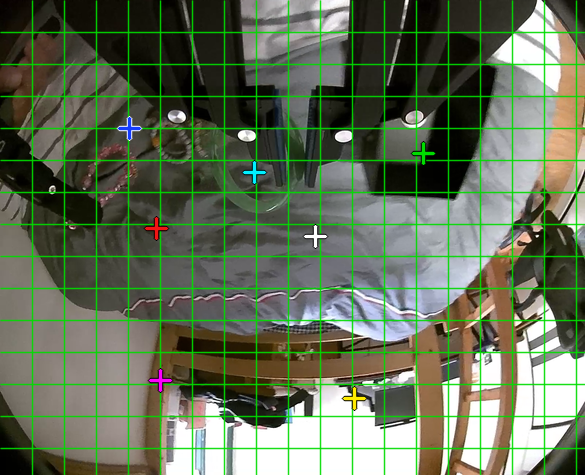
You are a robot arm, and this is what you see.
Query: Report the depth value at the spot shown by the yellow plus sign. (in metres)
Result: 1.464
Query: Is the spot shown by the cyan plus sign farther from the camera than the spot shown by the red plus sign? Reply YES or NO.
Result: NO.
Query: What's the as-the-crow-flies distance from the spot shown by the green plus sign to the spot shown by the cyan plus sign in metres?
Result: 0.230
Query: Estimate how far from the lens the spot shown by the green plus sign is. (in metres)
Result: 0.252
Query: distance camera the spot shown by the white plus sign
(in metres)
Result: 0.354
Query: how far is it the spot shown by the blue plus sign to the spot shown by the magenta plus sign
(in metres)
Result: 1.020
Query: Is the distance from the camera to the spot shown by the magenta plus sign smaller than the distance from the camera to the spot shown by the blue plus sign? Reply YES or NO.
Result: NO.
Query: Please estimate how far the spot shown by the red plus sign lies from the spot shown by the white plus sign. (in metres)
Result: 0.272
